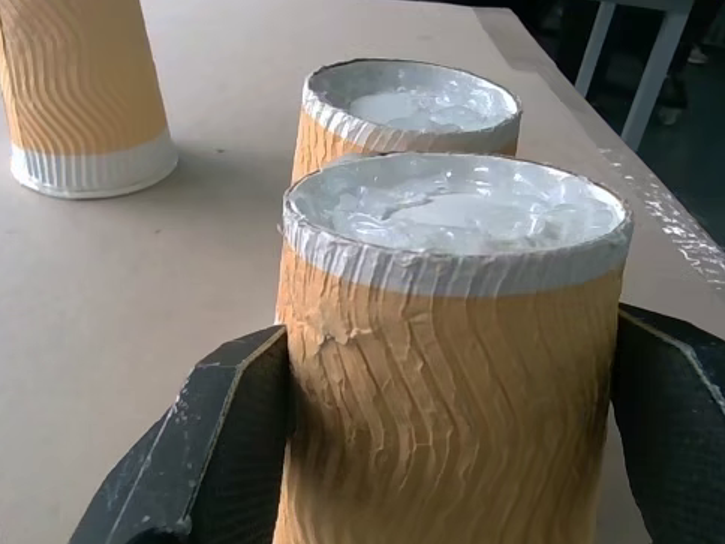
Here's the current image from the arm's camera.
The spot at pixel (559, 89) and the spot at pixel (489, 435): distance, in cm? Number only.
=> 41.4
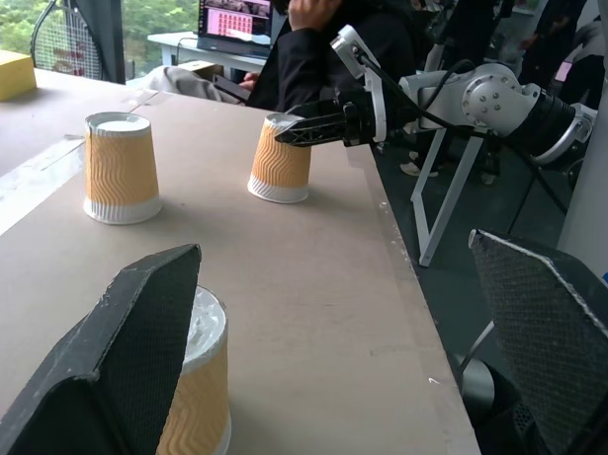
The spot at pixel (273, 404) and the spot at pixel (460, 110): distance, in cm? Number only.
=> 33.7
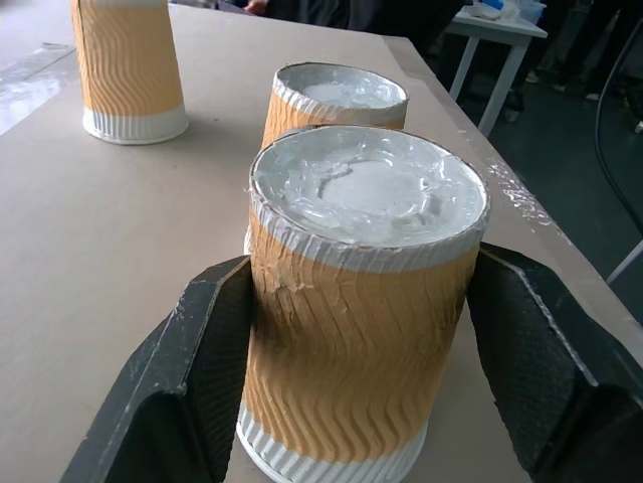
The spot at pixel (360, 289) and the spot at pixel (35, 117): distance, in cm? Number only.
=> 29.4
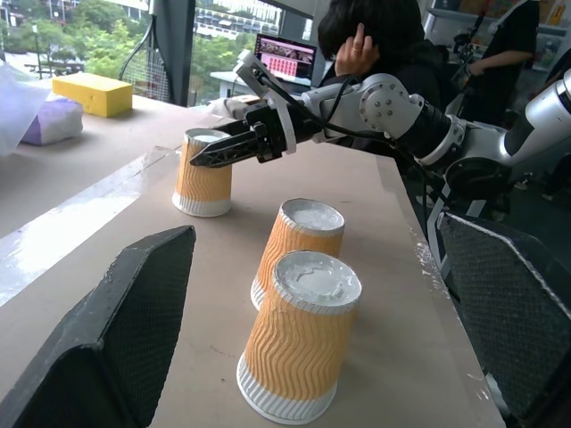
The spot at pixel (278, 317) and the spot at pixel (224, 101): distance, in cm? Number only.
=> 99.2
